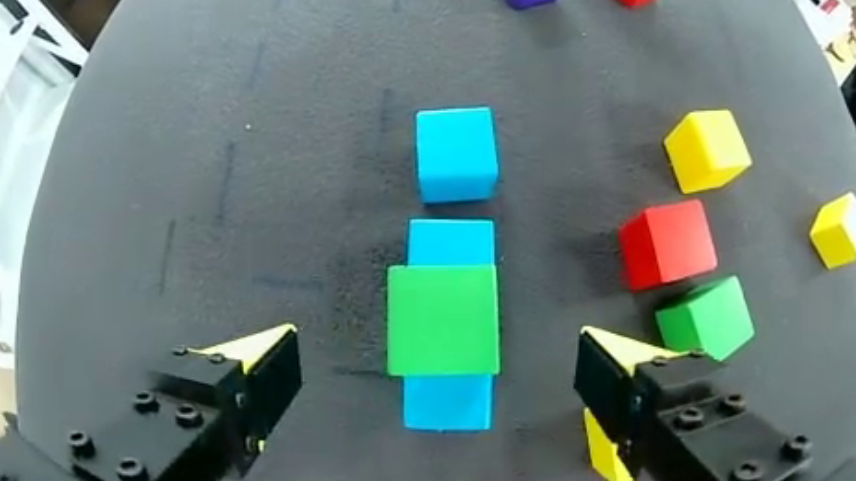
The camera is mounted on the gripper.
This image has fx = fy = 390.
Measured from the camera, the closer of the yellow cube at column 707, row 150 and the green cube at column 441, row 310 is the green cube.
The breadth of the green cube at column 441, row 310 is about 30 mm.
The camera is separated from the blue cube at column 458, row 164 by 151 mm.
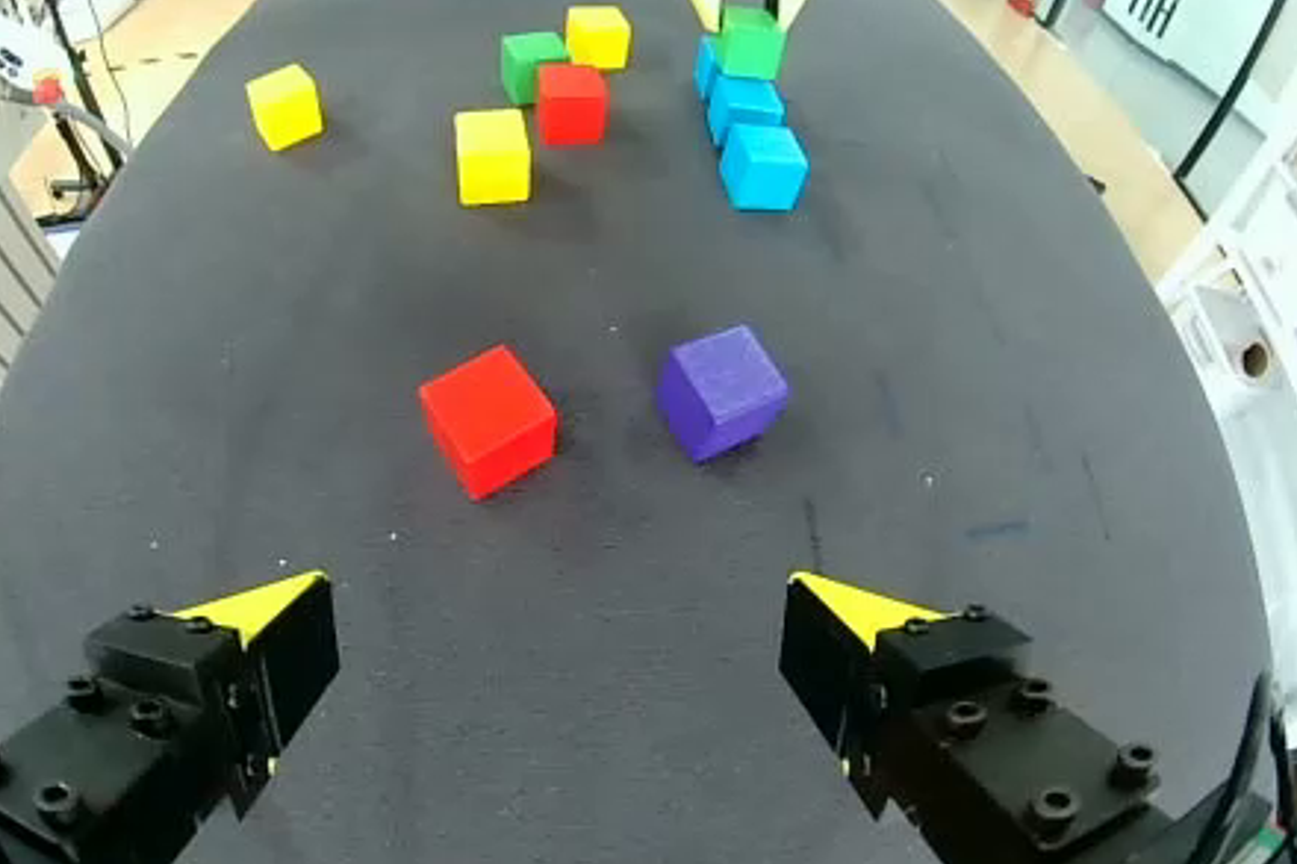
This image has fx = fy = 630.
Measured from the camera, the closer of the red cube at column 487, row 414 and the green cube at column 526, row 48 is the red cube.
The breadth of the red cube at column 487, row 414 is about 33 mm.
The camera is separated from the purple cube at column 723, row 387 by 188 mm.
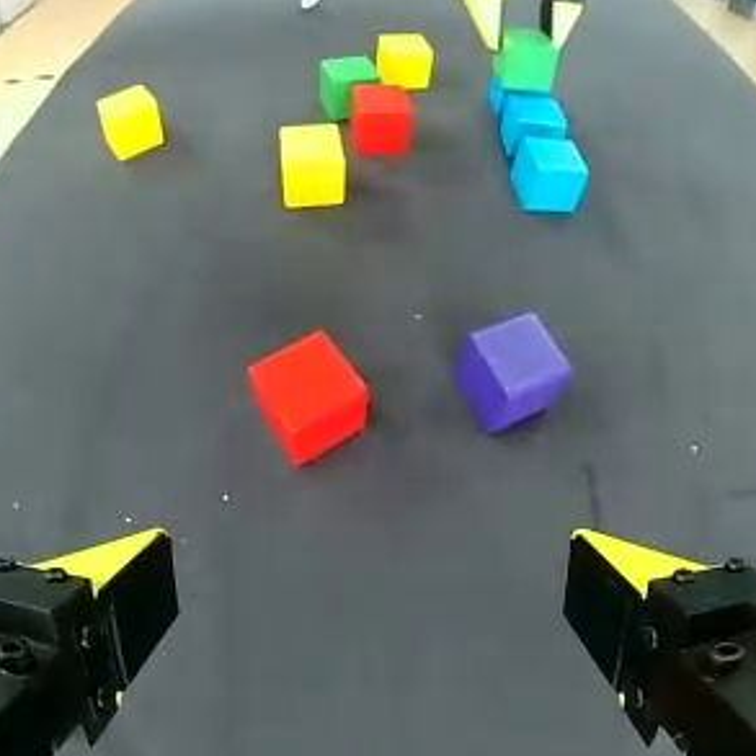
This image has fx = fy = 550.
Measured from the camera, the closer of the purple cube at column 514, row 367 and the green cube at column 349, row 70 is the purple cube.
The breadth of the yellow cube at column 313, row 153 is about 29 mm.
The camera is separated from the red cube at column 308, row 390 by 177 mm.
